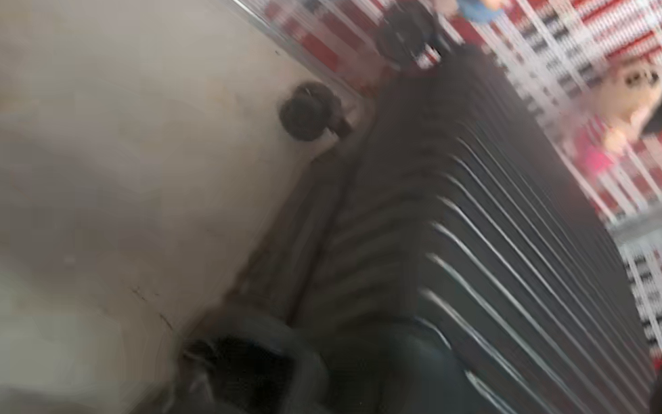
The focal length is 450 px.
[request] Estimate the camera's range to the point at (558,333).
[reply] About 28.2 cm.
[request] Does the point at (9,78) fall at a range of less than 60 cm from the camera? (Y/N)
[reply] Y.
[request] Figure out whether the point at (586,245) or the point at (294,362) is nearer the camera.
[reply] The point at (294,362).
